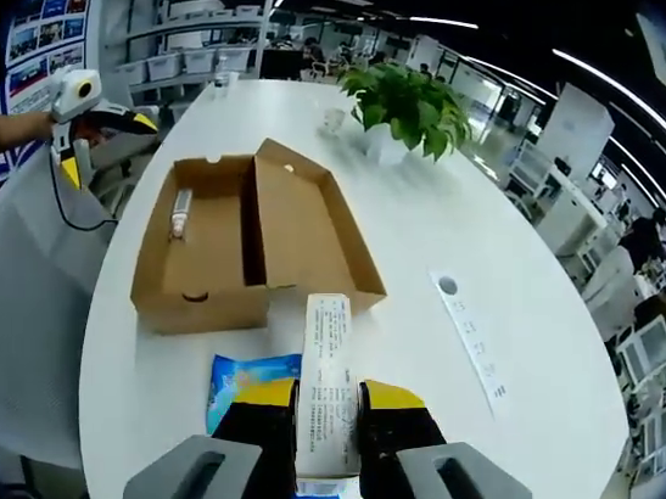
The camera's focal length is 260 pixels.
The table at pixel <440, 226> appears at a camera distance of 55.6 centimetres.
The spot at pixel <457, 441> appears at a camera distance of 24.1 centimetres.
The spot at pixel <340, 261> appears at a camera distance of 38.7 centimetres.
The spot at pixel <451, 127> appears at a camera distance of 54.8 centimetres.
